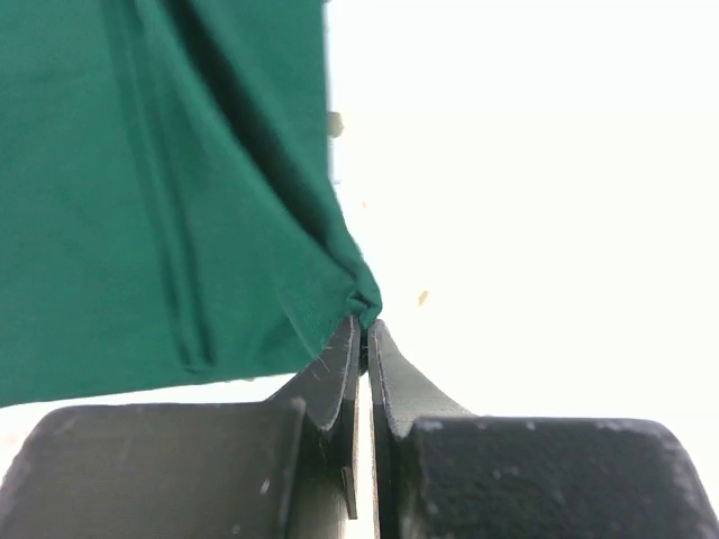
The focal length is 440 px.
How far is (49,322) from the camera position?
30.0 centimetres

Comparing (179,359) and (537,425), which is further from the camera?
(179,359)

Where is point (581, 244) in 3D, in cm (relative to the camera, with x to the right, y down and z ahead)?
(15.8, -2.4, 32.6)

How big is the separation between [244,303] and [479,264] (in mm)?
169

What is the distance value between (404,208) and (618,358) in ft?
0.649

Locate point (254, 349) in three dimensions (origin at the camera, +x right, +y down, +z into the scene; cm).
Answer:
(-7.8, 5.0, 30.3)

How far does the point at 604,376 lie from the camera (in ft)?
1.089

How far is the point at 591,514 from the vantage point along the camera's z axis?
29mm

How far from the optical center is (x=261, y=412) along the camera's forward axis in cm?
3.4

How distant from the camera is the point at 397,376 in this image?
93mm

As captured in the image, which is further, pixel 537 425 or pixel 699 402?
pixel 699 402

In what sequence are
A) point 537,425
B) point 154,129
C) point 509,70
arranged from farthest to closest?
point 509,70, point 154,129, point 537,425

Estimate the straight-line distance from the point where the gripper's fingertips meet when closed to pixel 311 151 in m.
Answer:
0.181

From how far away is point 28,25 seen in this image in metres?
0.276

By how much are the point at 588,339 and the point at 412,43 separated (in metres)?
0.252

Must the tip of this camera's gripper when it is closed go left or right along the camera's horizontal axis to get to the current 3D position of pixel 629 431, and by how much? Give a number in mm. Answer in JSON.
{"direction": "right", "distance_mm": 21}

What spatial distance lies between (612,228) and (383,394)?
1.006ft

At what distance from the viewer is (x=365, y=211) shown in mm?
317

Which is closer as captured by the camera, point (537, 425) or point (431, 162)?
point (537, 425)

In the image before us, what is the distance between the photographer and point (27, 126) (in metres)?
0.283

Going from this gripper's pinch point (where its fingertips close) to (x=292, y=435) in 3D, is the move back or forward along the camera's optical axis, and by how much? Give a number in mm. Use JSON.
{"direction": "back", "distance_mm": 114}

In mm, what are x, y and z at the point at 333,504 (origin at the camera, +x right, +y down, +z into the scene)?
(-5, 32, 62)

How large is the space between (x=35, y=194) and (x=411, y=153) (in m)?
0.255

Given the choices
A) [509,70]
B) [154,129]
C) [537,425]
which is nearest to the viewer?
[537,425]

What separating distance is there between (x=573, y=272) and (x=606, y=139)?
0.100m

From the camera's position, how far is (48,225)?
291 millimetres

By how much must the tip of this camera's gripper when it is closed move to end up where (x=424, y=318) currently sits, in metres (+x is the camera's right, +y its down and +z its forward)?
(0.042, 0.013, 0.173)
